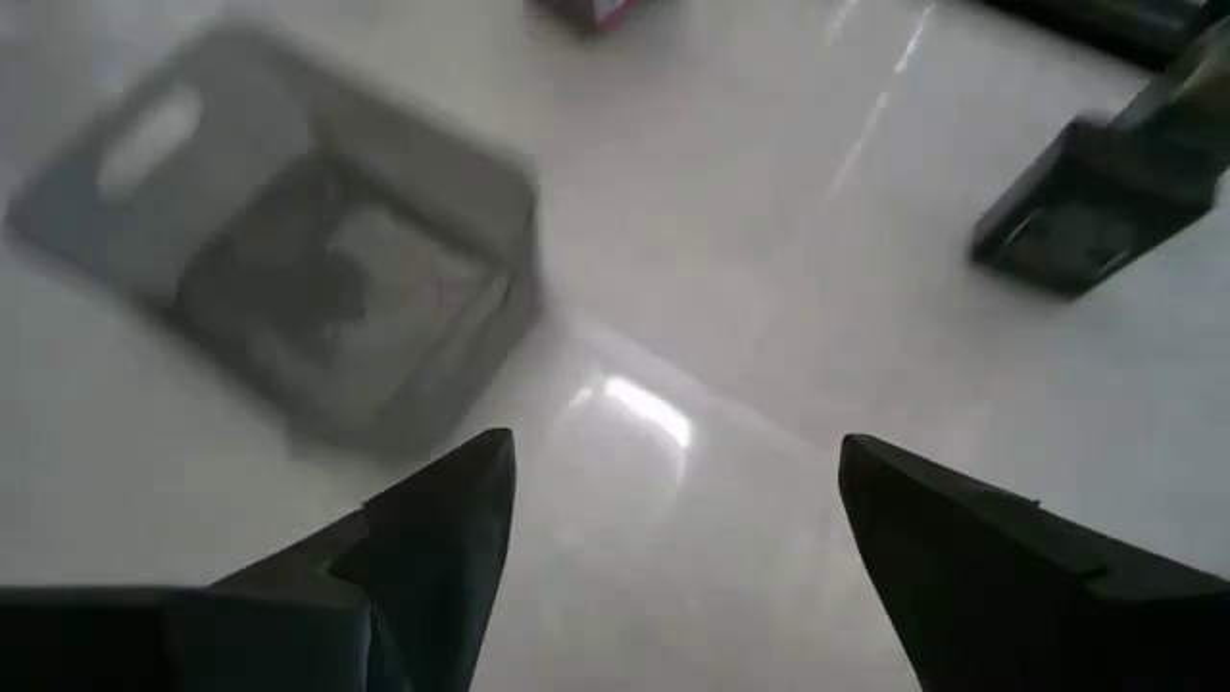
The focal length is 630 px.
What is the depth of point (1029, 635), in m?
0.064
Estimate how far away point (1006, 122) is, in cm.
35.8
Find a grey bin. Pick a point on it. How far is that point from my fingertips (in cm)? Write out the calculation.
Where the fingertips would meet: pixel (676, 456), depth ≈ 10.9 cm
Grey bin: pixel (293, 218), depth ≈ 35.2 cm
Forward = object depth - fingertip depth = 35.2 - 10.9 = 24.3 cm
Right of the fingertips ≈ -19.3 cm
Down from the fingertips ≈ -9.3 cm
Total distance = √(forward² + right² + down²) = √(24.3² + (-19.3)² + (-9.3)²) = 32.4 cm
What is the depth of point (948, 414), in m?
0.295
